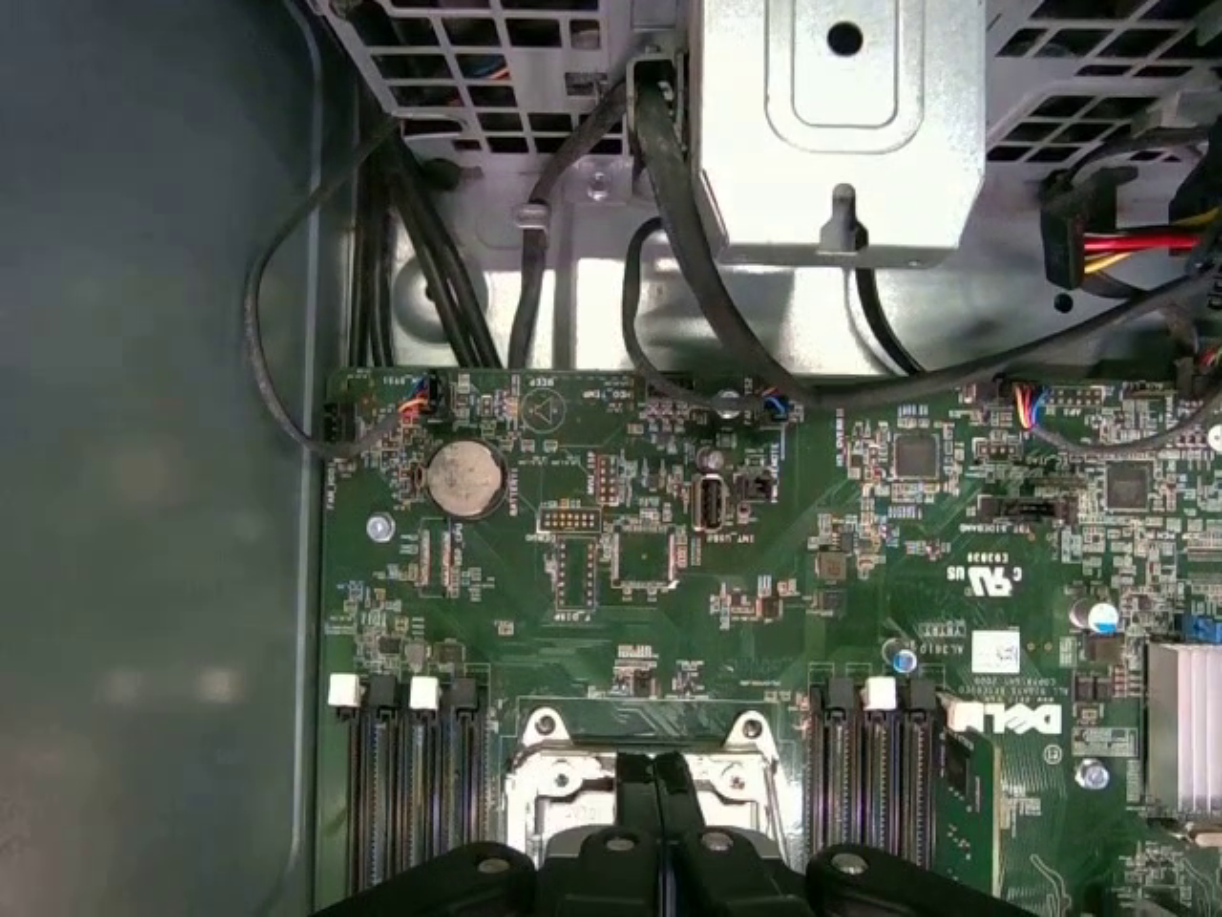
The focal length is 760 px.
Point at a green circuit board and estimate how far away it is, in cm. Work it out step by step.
Position in the image: (659, 568)
Opposite edges: (321, 636), (1144, 647)
Span in the image = sqrt((1144 - 321)^2 + (647 - 636)^2) = 823 px
Real span ≈ 22.5 cm
Distance from the camera = focal length * real span / span in the image = 760 * 22.5 / 823 = 20.8 cm
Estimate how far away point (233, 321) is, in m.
0.163
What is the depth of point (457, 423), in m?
0.208
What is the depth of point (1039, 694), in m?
0.204
